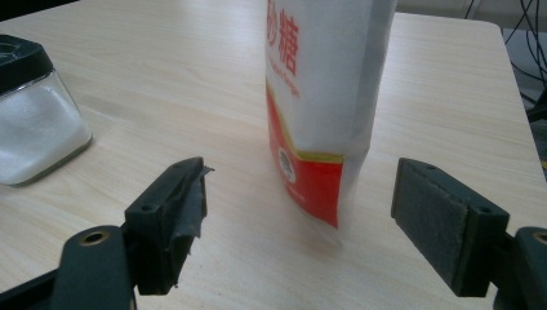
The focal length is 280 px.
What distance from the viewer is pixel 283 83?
0.445ft

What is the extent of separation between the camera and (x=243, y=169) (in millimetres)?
216

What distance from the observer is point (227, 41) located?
411 millimetres

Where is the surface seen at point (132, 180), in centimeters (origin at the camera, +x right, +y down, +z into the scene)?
(-10.6, 1.9, 21.0)

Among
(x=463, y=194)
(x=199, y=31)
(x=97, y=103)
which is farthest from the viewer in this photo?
(x=199, y=31)

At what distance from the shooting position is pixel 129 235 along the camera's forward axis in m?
0.067

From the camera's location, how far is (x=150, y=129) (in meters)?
0.256

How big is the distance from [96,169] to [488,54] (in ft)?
1.537

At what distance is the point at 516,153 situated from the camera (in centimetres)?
22.7

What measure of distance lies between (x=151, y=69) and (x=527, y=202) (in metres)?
0.389

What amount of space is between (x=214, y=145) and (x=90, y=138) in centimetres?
11.1

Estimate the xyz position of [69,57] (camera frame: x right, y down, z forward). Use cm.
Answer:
(-27.9, -13.3, 38.0)

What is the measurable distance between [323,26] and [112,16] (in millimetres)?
559

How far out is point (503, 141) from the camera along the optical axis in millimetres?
238

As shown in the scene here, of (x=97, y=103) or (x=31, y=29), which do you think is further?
(x=31, y=29)

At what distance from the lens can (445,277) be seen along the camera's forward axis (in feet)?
0.242

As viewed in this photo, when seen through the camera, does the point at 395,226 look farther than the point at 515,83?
No

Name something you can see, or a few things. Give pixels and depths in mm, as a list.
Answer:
- jar [35,122]: 196 mm
- pouch [316,97]: 114 mm
